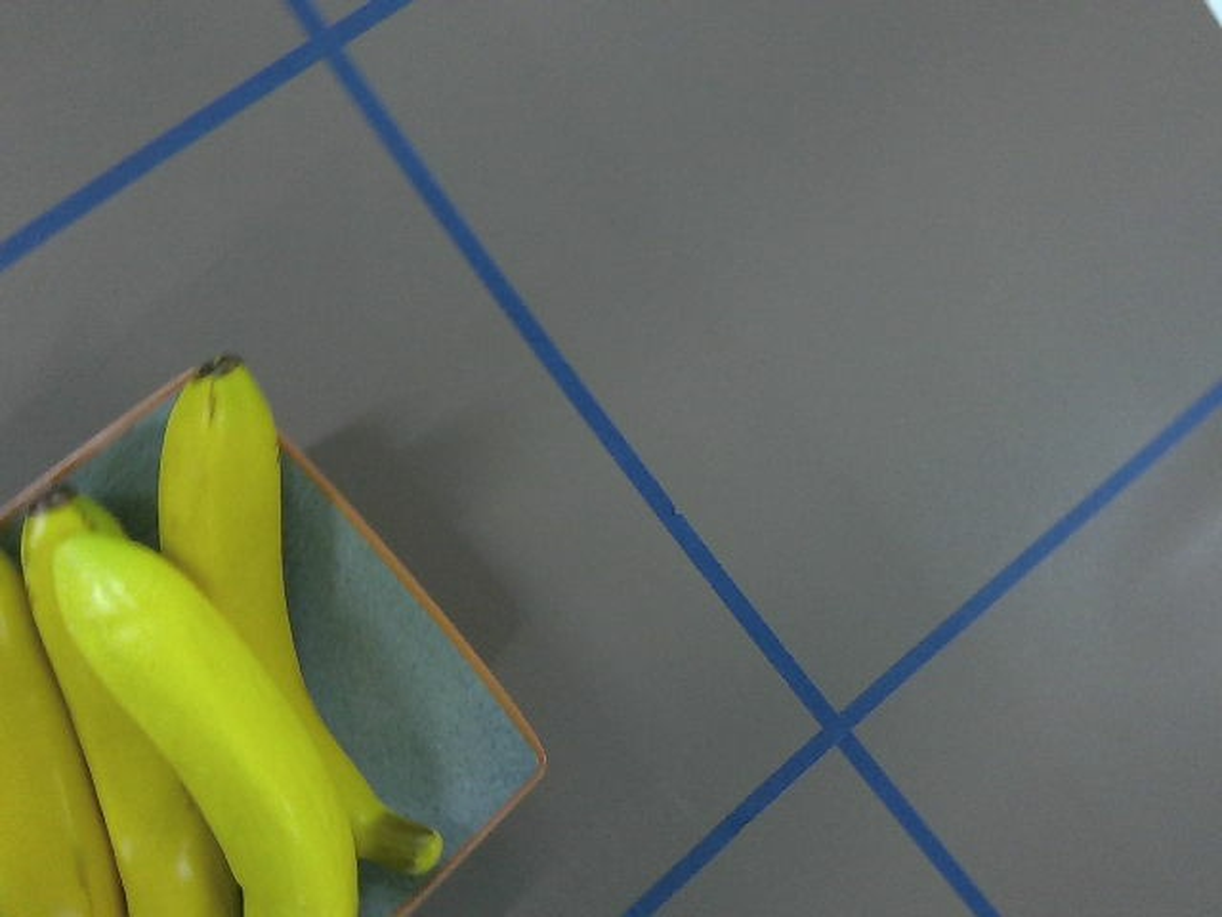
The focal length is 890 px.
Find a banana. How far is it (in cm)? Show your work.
Pixel: (218, 486)
Endpoints: (180, 391), (366, 858)
Apparent size = sqrt((366 - 180)^2 + (858 - 391)^2) = 503 px
Real size: about 18.7 cm
Depth = focal length * real size / apparent size = 890 * 18.7 / 503 = 33.1 cm
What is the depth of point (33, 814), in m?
0.305
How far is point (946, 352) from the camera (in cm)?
44.9
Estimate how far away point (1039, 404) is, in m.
0.456
